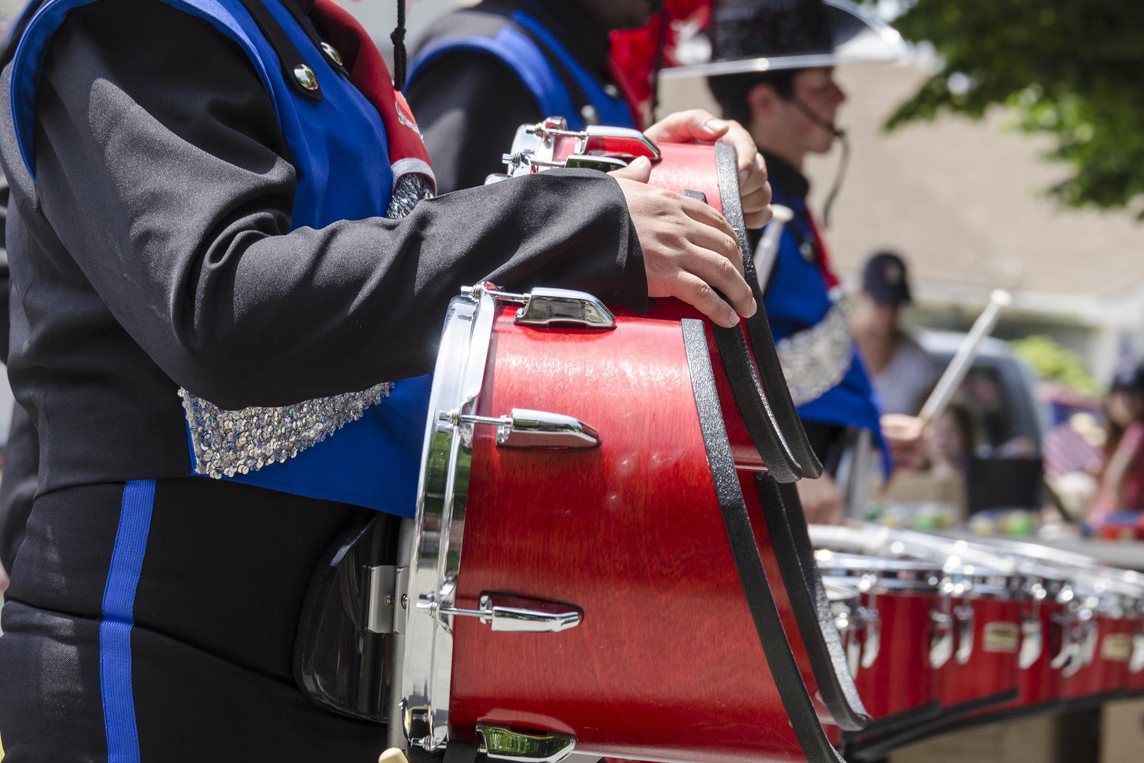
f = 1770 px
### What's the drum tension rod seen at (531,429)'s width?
Roughly 0.023 meters.

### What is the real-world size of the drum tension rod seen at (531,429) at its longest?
Somewhere around 0.100 meters.

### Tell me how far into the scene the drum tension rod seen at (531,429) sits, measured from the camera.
Approximately 1.089 meters.

